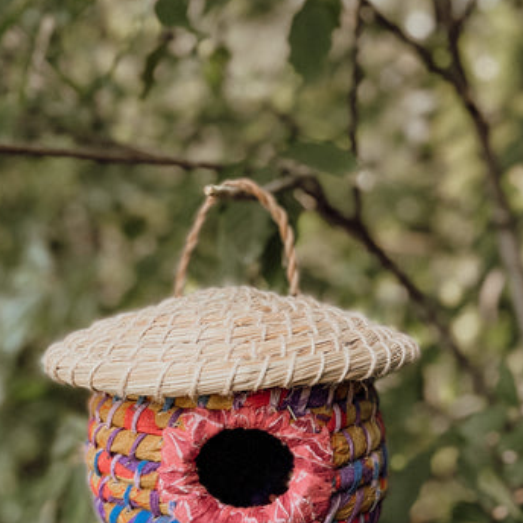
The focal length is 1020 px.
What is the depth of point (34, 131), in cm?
86.4
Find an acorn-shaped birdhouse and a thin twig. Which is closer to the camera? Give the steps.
Acorn-shaped birdhouse: at (236, 426), depth ~ 43.3 cm
Thin twig: at (397, 272), depth ~ 62.8 cm
Depths: 43.3 < 62.8
Closer to the camera: acorn-shaped birdhouse
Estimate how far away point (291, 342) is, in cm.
41.6
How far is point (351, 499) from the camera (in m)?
0.452
